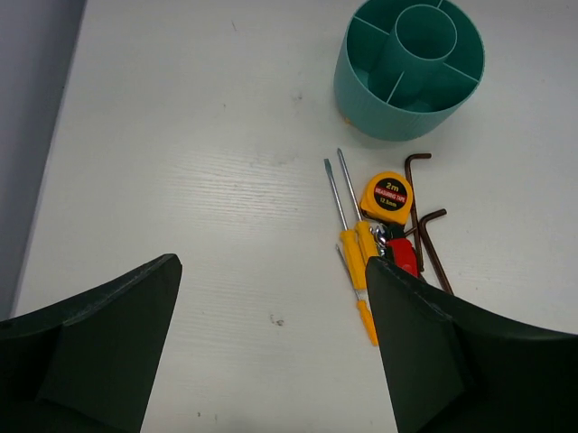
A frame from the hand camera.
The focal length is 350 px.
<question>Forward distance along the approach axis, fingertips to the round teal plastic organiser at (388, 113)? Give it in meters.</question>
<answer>Around 0.226 m to go.</answer>
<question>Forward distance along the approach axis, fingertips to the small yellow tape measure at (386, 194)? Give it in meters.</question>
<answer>Around 0.199 m to go.</answer>
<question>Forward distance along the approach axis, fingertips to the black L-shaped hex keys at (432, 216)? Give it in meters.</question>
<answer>Around 0.188 m to go.</answer>
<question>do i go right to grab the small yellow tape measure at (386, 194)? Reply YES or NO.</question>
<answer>YES</answer>
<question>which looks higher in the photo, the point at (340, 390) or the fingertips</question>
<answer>The fingertips are higher in the photo.</answer>
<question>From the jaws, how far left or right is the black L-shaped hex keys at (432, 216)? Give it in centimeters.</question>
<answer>I'd say 17.8 cm right.</answer>
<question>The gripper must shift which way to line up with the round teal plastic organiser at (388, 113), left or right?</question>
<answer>I'd say right.</answer>
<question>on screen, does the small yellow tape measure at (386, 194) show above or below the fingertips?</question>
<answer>The small yellow tape measure at (386, 194) appears above the fingertips in the photo.</answer>
